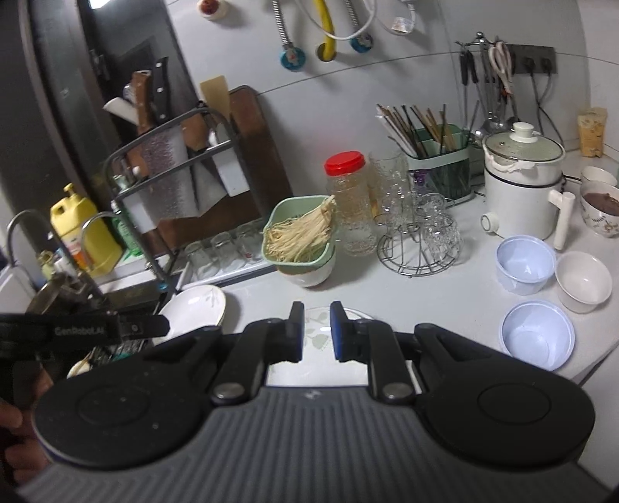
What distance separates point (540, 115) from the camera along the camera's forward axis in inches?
23.94

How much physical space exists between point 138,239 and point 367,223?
1.605 feet

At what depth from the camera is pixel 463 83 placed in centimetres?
53.3

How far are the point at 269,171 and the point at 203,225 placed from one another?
20.9cm

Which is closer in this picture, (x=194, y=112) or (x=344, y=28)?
(x=194, y=112)

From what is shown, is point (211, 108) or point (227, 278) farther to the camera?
point (227, 278)

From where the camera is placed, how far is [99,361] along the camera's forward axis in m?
0.585

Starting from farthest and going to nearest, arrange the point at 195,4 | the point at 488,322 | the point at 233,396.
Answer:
1. the point at 195,4
2. the point at 488,322
3. the point at 233,396

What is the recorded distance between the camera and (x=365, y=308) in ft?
1.561

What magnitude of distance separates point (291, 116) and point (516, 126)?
48.0 centimetres

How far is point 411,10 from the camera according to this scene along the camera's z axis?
46.7 cm

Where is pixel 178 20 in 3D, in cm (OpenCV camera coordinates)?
(-30.5, -49.2, 45.9)

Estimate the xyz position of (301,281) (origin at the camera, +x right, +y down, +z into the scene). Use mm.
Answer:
(-21, 79, 512)

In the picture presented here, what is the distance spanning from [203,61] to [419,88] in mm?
507

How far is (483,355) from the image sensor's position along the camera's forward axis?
66 millimetres

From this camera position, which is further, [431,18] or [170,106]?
[431,18]

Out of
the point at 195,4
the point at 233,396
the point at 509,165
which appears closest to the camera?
the point at 233,396

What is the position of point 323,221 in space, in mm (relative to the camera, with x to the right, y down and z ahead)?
(17, -25, 457)

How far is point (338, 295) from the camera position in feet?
1.708

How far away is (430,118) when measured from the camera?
52.5cm

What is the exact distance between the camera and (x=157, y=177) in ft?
1.599

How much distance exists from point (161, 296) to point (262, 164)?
0.443 m

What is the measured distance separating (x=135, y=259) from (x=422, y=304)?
851 millimetres
